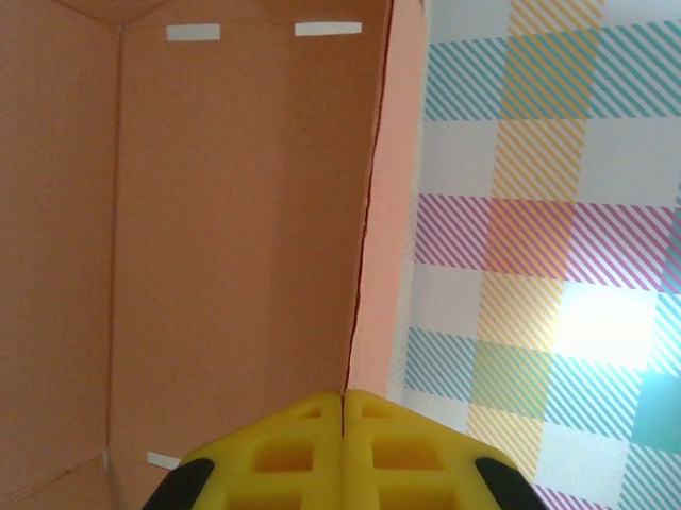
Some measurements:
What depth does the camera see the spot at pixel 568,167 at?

Roughly 447 millimetres.

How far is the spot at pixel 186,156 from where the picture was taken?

Roughly 132 millimetres.

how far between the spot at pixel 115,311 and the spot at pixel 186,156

Roughly 60 millimetres.

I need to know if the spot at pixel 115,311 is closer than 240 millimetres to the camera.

Yes.

